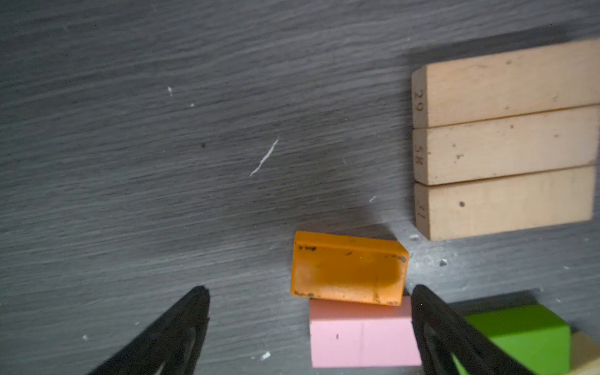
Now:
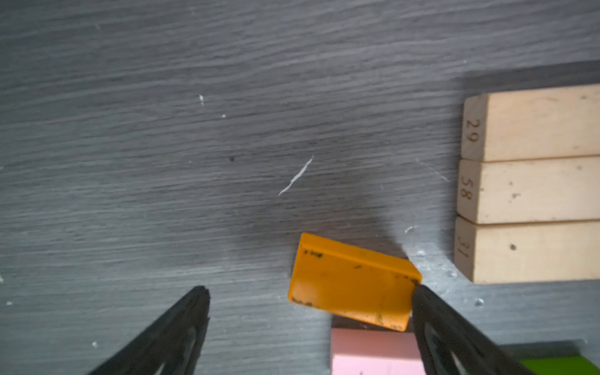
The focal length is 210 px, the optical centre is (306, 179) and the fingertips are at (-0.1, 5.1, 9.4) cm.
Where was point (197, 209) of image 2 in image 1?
[174, 196]
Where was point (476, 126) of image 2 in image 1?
[420, 96]
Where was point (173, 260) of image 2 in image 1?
[155, 247]
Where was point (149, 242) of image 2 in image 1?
[131, 232]
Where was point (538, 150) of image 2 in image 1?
[474, 113]
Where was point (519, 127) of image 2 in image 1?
[455, 93]
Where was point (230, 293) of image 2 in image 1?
[212, 274]
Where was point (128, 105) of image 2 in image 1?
[100, 101]
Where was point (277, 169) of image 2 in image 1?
[247, 152]
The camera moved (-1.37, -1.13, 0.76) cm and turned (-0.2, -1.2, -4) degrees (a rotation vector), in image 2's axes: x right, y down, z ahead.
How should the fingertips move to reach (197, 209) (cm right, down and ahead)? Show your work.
Same point in image 1: (174, 196)
Lens distortion: small
Corrected for the turn = (174, 196) rotated by (0.2, 1.2, 4) degrees = (179, 186)
Parallax in y = 186 - 209 = -23 px
Pixels from centre = 186 - 179 = 7 px
Depth = (focal length * move down - pixels from centre * move ahead) / parallax = (210 * (-1.13) - 7 * 0.76) / (-23) = (-237.3 - 5.32) / (-23) = -242.62 / (-23) = 10.5 cm
Right of the camera = (x - centre x) * depth / focal length = (197 - 306) * 10.5 / 210 = -5.5 cm
Down from the camera = (y - centre y) * depth / focal length = (209 - 179) * 10.5 / 210 = 1.5 cm
Offset = (right, down, depth) - fingertips = (-5.5, 1.5, 10.5) - (-0.1, 5.1, 9.4) = (-5.4, -3.6, 1.1) cm
Between the fingers? no
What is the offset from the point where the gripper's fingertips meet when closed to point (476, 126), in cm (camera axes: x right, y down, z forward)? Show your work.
Same point in image 1: (420, 96)
Lens distortion: small
Corrected for the turn = (420, 96) rotated by (0.2, 1.2, 4) degrees = (432, 103)
Parallax in x = 432 - 476 = -44 px
Pixels from centre = 432 - 306 = 126 px
Depth = (focal length * move right - pixels from centre * move ahead) / parallax = (210 * (-1.37) - 126 * 0.76) / (-44) = (-287.7 - 95.76) / (-44) = -383.46 / (-44) = 8.7 cm
Right of the camera = (x - centre x) * depth / focal length = (476 - 306) * 8.7 / 210 = 7.0 cm
Down from the camera = (y - centre y) * depth / focal length = (126 - 179) * 8.7 / 210 = -2.2 cm
Offset = (right, down, depth) - fingertips = (7.0, -2.2, 8.7) - (-0.1, 5.1, 9.4) = (7.1, -7.3, -0.7) cm
Between the fingers? no
